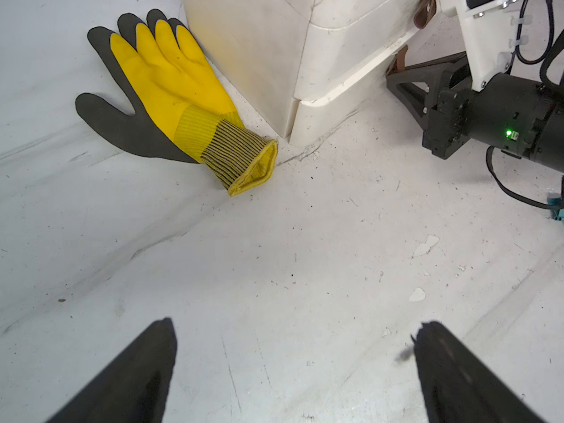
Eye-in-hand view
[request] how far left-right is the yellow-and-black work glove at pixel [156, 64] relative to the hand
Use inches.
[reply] 5.9 to the left
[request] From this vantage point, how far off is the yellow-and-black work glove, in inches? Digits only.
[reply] 12.3
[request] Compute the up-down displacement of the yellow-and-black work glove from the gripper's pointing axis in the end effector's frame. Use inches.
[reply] 1.4 up
